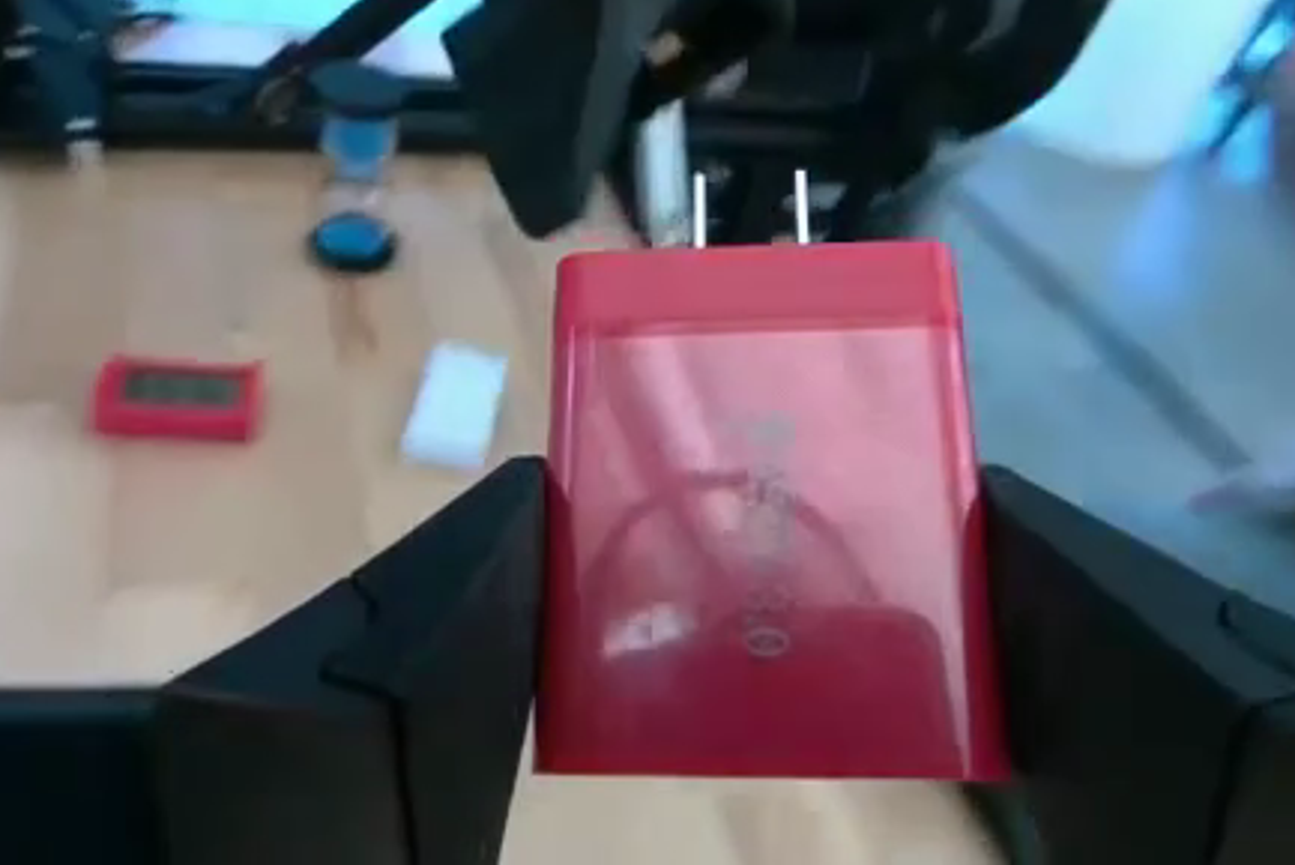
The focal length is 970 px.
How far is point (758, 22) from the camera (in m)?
0.221
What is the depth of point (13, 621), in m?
0.324
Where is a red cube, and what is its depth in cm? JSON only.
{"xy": [761, 507], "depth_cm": 9.6}
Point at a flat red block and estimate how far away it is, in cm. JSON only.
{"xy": [174, 399], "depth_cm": 39.8}
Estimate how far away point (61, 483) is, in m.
0.369
